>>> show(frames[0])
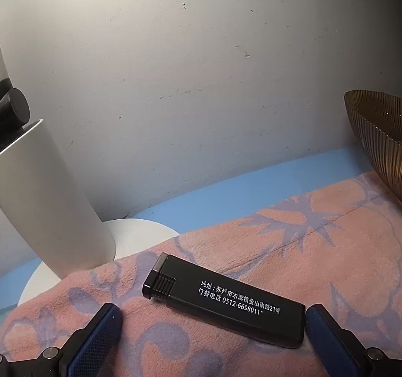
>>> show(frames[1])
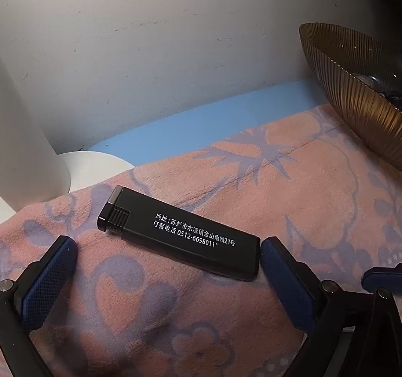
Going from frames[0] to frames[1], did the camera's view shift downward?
yes
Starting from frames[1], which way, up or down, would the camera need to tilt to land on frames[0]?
up
